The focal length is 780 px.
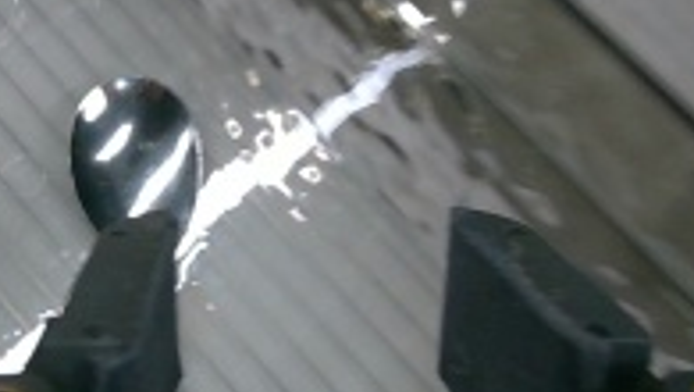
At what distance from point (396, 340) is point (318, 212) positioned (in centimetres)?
4.3

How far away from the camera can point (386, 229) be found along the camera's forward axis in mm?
229

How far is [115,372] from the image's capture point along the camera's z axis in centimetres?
7.0

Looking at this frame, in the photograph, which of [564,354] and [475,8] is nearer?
[564,354]

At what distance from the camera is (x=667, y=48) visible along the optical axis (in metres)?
0.271

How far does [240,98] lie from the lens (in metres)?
0.234

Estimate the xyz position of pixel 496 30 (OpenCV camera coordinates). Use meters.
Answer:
(0.047, -0.053, 0.260)

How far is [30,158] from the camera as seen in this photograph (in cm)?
21.5

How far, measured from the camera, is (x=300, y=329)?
0.707 ft

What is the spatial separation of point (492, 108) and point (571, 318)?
0.177m

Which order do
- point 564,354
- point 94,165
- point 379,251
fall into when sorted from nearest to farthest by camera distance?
point 564,354
point 94,165
point 379,251

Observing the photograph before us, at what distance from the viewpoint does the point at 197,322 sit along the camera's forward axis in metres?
0.210

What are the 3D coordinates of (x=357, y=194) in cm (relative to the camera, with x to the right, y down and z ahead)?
(0.2, 0.0, 23.1)

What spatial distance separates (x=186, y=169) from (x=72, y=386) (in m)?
0.146

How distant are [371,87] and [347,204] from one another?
0.130 ft

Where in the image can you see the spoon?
[137,151]

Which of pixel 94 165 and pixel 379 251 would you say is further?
pixel 379 251

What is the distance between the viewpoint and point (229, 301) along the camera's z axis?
214 millimetres
